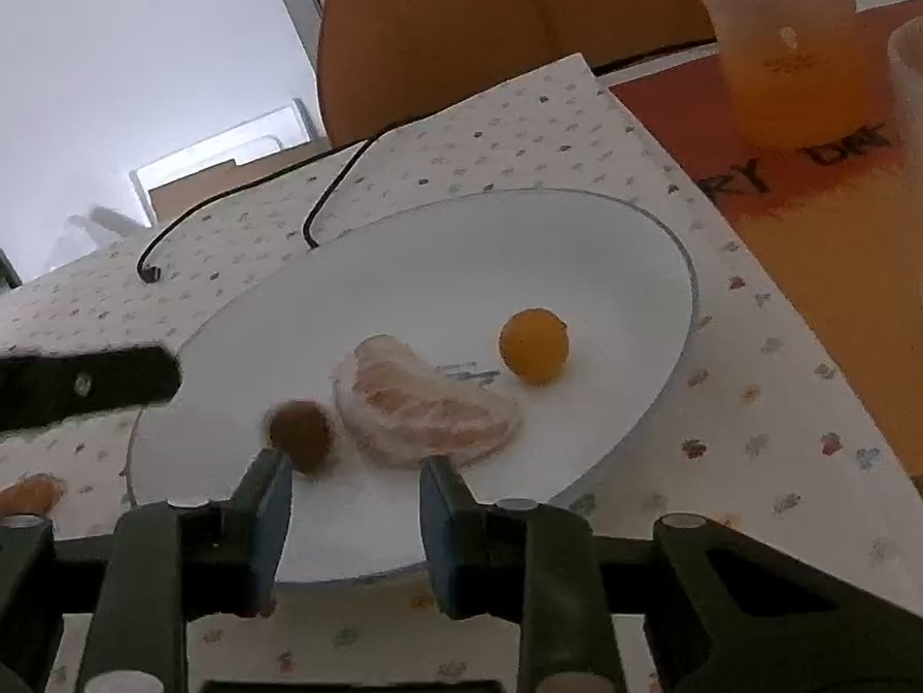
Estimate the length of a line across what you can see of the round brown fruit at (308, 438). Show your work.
Actual size ≈ 2.3 cm
Endpoints: (266, 438), (332, 438)
Size in pixels = 332 − 266 = 66 px
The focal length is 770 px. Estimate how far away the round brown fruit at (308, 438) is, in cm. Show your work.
Depth = focal length × actual size ÷ size in pixels = 770 × 2.3 ÷ 66 = 26.8 cm
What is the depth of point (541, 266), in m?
0.300
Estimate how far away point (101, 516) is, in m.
0.302
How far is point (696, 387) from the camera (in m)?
0.232
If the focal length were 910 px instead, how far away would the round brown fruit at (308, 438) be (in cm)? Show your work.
Depth = focal length × actual size ÷ size in pixels = 910 × 2.3 ÷ 66 = 31.7 cm
